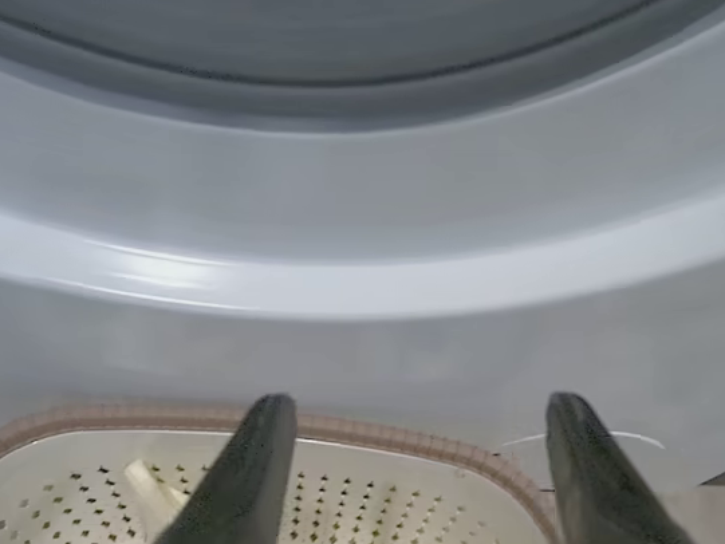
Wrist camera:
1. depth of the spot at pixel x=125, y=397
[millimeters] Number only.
312
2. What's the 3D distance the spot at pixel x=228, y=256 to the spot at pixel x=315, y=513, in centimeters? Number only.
18.9
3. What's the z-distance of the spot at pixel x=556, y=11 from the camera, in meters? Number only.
0.161
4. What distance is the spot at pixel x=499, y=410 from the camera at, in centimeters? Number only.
31.4
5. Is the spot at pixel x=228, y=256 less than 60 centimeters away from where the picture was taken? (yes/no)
yes
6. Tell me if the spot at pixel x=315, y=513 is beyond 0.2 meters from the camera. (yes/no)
yes
